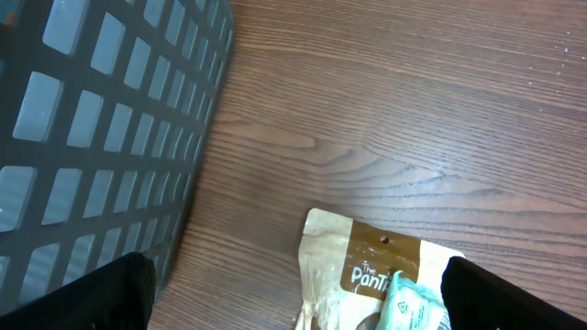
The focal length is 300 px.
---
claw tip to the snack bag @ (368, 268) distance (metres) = 0.198
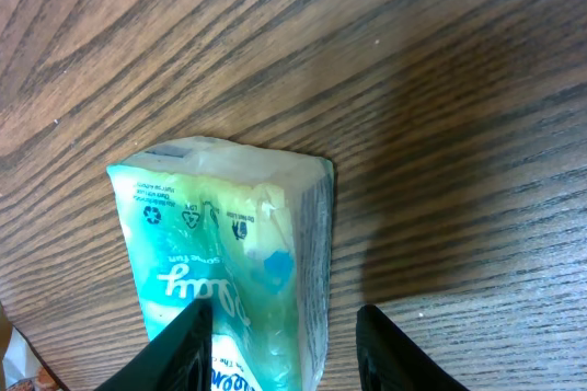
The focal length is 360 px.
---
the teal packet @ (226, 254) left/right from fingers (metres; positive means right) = -0.015
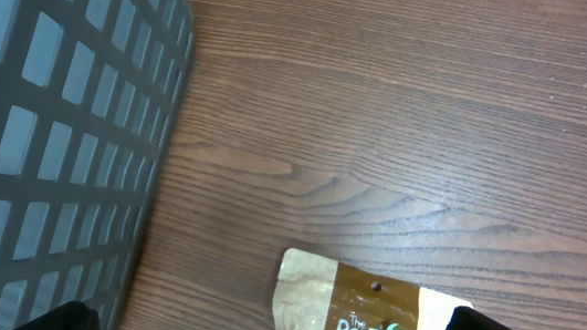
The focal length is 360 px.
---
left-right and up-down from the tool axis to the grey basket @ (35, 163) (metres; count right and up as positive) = [-0.095, 0.020]
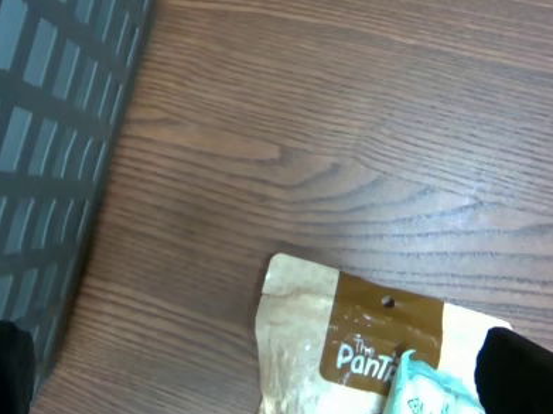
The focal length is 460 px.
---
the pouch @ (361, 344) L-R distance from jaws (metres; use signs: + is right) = 0.066
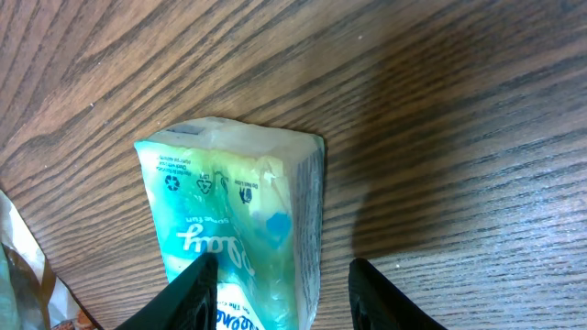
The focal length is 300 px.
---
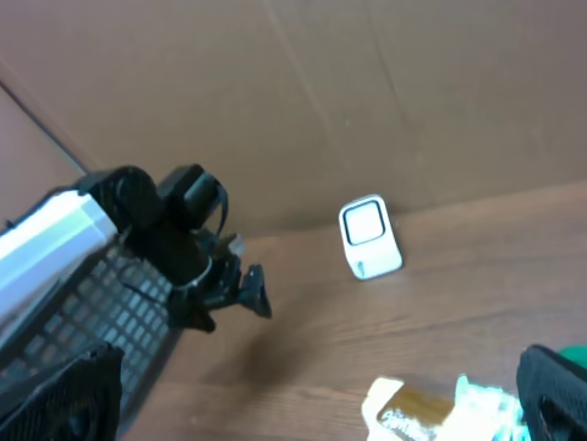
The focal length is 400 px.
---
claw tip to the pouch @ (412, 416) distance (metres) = 0.393
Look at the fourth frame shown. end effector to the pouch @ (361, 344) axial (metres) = 0.128
